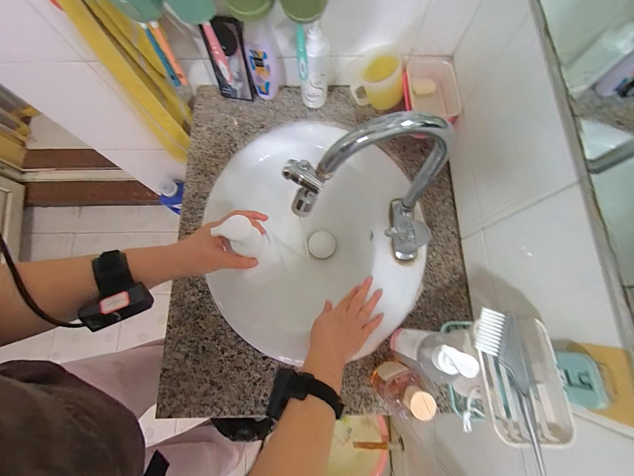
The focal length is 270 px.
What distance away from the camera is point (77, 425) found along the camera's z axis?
246mm

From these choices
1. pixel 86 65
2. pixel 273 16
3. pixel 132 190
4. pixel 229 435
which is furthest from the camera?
pixel 132 190

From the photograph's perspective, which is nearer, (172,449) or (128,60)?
(128,60)

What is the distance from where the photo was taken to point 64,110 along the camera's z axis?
0.724m

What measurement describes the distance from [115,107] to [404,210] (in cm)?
79.1

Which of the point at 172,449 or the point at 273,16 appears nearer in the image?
the point at 273,16

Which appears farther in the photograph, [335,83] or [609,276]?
[335,83]

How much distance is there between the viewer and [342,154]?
29.8cm

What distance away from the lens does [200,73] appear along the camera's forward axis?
60.6 cm

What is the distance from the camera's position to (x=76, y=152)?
142.2 cm

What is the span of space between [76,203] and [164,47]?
4.520 feet

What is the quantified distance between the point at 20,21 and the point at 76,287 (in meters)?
0.543

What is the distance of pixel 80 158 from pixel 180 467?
1558 mm

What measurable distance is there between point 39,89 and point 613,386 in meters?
1.160

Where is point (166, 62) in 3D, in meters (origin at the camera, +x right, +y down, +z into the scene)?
(-0.248, -0.289, 0.443)

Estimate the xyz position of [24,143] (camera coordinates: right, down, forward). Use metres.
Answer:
(-1.446, -0.467, 1.328)

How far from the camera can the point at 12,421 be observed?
0.654 ft

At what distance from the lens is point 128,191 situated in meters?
1.354

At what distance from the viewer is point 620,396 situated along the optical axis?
0.849 ft

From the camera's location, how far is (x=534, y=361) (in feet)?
1.069

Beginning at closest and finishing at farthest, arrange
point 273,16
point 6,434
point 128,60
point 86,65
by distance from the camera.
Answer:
point 6,434
point 273,16
point 128,60
point 86,65

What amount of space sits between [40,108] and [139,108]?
0.935 feet

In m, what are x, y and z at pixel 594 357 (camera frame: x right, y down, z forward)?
(0.289, 0.124, 0.279)
